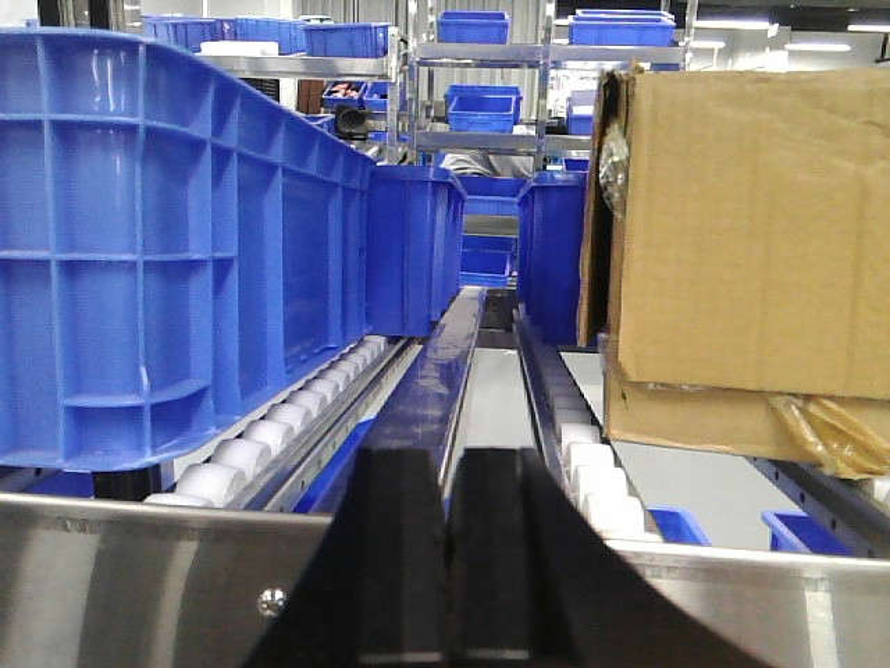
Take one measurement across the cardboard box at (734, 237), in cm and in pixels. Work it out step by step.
Physical size: about 19.3 cm
Edges: (734, 71), (734, 454)
Apparent size = 454 - 71 = 383 px
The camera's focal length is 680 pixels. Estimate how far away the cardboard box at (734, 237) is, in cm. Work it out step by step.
Distance from the camera = focal length * physical size / apparent size = 680 * 19.3 / 383 = 34.3 cm
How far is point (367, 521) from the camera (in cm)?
8.9
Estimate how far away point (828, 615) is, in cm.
21.1
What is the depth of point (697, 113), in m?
0.338
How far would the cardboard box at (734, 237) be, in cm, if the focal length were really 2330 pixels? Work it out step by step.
Distance from the camera = focal length * physical size / apparent size = 2330 * 19.3 / 383 = 117.4 cm
